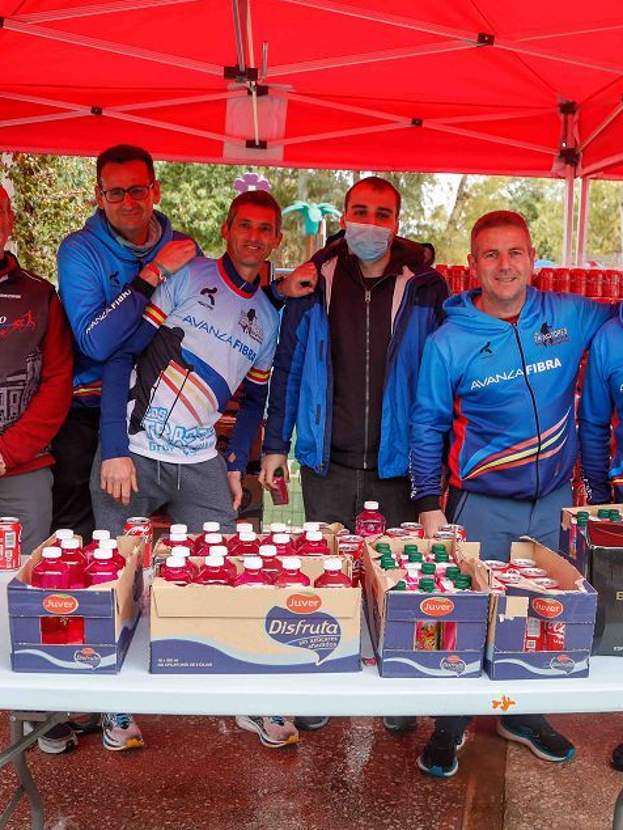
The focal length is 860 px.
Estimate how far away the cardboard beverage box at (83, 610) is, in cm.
177.7
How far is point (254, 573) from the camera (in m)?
1.863
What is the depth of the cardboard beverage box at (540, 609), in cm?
184.7
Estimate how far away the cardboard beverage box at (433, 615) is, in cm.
183.9
